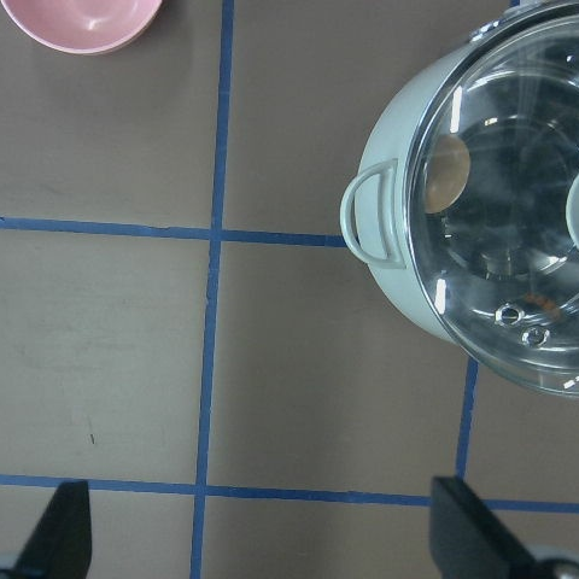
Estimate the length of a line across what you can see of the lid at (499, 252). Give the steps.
Actual span: about 22.2 cm
Endpoints: (499, 40), (499, 373)
Span in the image = 373 - 40 = 333 px
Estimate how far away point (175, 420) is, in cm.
51.4
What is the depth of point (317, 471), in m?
0.519
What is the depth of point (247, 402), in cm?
51.2
